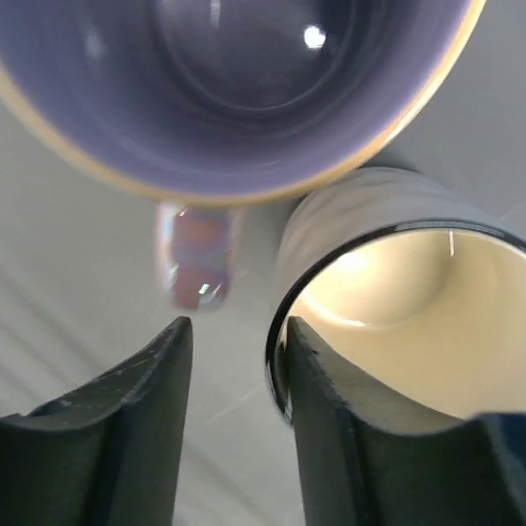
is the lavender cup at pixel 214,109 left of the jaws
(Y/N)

Y

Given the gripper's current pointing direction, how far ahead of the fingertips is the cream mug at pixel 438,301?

around 3.3cm

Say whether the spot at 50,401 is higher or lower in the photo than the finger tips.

lower

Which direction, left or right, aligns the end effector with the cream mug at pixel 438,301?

right

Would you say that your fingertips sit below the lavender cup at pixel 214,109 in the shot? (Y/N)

Y

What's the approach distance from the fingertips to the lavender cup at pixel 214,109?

around 8.7cm

